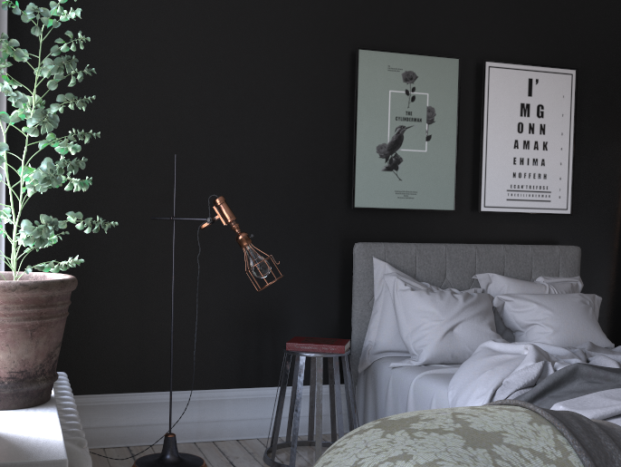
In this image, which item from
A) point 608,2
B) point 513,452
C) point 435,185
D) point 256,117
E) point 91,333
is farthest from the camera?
point 608,2

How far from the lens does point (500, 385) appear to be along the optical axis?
3917 millimetres

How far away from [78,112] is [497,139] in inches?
114

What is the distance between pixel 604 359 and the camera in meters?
4.28

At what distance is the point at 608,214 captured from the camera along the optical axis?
6.20m

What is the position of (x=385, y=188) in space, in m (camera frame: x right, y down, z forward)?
(0.51, -0.31, 5.49)

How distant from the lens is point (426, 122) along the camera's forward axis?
220 inches

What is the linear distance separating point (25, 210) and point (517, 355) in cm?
293

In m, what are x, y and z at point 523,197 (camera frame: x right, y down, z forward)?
(1.53, -0.26, 5.87)

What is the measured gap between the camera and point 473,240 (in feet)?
19.0

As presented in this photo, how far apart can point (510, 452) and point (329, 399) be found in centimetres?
439

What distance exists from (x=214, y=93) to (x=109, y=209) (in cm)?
100

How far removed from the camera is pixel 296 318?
17.5 ft

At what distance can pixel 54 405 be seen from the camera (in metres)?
2.12

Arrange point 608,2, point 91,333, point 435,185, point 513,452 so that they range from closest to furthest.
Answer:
point 513,452 → point 91,333 → point 435,185 → point 608,2

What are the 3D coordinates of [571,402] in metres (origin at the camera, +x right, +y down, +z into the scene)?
(1.10, 0.71, 3.42)

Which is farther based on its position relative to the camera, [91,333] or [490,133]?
[490,133]

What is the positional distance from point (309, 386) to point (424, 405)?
115cm

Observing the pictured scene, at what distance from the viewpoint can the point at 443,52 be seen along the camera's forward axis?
568 cm

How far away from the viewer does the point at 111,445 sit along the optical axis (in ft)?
16.1

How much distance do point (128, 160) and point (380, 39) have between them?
1912 mm

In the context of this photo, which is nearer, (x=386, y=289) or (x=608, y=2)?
(x=386, y=289)
